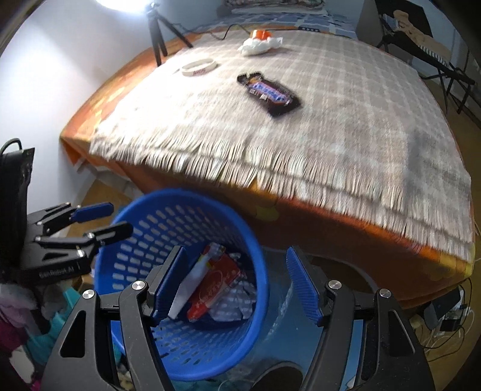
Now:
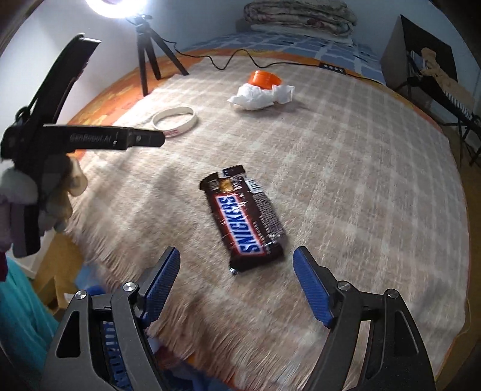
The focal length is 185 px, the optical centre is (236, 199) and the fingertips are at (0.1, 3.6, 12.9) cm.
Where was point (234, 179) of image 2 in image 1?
[257, 77]
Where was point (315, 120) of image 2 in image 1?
[301, 55]
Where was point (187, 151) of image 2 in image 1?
[218, 76]
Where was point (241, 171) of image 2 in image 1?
[260, 75]
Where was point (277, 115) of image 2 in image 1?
[274, 55]
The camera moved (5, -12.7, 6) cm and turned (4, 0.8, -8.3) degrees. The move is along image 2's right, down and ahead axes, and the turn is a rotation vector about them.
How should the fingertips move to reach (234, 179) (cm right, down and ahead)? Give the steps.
In image 1: (257, 77)
Lens distortion: too large to triangulate
Depth ≈ 16.2 cm
Right of the camera = (x − centre x) × depth / focal length = (234 − 236) × 16.2 / 185 = -0.2 cm
Down from the camera = (y − centre y) × depth / focal length = (179 − 199) × 16.2 / 185 = -1.8 cm
Offset = (right, down, depth) − fingertips = (-0.2, -1.8, 16.2) − (0.1, 3.6, 12.9) = (-0.3, -5.4, 3.3) cm
If I closed now, would that point be between the fingertips? no
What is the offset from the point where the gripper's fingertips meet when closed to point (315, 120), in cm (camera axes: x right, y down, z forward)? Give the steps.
In image 1: (301, 55)
Lens distortion: too large to triangulate
Depth ≈ 21.3 cm
Right of the camera ≈ 10.4 cm
Down from the camera ≈ -10.5 cm
Offset = (right, down, depth) − fingertips = (10.4, -10.5, 21.3) − (0.1, 3.6, 12.9) = (10.3, -14.1, 8.4) cm
If I closed now, would that point be between the fingertips? no
